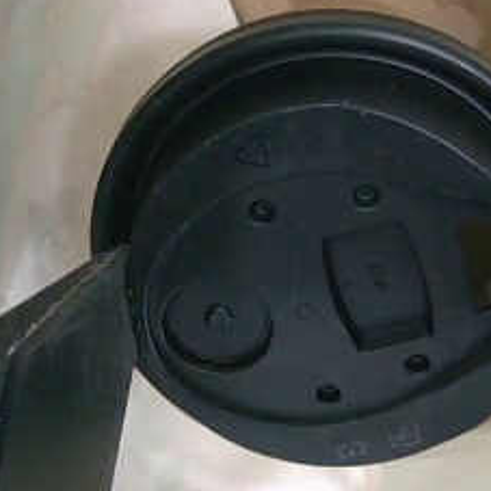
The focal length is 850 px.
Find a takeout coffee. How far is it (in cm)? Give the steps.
Location: (338, 230)
Edges: (255, 25), (421, 450)
Span in the image = √((421 - 255)² + (450 - 25)²) = 456 px
True span ≈ 8.2 cm
Distance from the camera = focal length · true span / span in the image = 850 · 8.2 / 456 = 15.3 cm
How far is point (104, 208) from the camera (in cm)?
14.8
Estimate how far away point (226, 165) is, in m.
0.134
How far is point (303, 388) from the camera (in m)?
0.152
